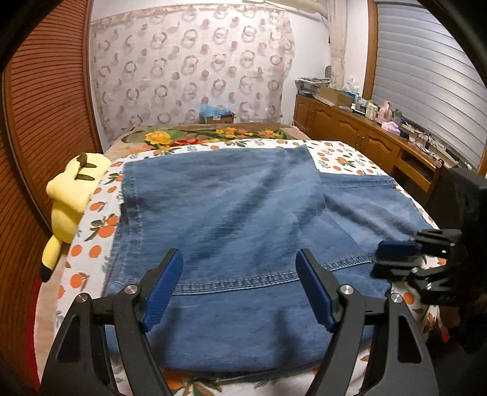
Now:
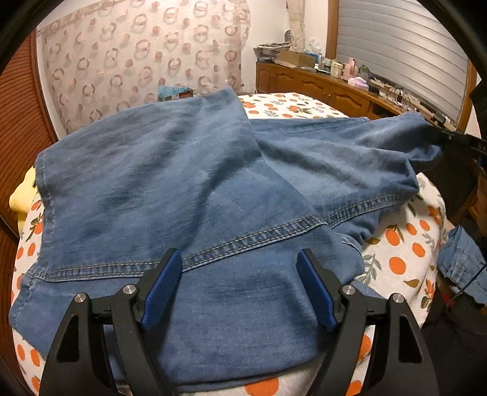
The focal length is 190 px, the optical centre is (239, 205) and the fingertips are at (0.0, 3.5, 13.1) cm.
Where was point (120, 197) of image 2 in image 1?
[228, 229]
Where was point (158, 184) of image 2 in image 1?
[255, 220]
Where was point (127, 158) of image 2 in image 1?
[230, 194]
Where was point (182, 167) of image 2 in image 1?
[273, 209]
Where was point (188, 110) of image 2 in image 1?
[276, 160]
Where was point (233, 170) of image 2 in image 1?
[310, 217]
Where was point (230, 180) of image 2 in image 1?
[309, 224]
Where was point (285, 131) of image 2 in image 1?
[338, 185]
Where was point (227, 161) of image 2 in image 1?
[308, 210]
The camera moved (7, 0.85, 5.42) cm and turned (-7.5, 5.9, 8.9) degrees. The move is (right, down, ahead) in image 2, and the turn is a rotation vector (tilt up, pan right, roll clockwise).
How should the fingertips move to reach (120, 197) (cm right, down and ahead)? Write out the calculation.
Match in image 1: (228, 229)
Lens distortion: too large to triangulate
Estimated depth ~ 13.2 cm
Right of the camera ~ -9.6 cm
Down from the camera ~ -0.6 cm
From the fingertips = (right, down, depth) - fingertips = (-9.6, -0.6, 13.2) - (0.0, 3.5, 13.1) = (-9.6, -4.1, 0.1) cm
Between the fingers? no
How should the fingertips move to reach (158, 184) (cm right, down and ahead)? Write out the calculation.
Match in image 1: (255, 220)
Lens distortion: too large to triangulate
Estimated depth ~ 14.4 cm
Right of the camera ~ -6.6 cm
Down from the camera ~ -1.7 cm
From the fingertips = (right, down, depth) - fingertips = (-6.6, -1.7, 14.4) - (0.0, 3.5, 13.1) = (-6.6, -5.2, 1.3) cm
Between the fingers? no
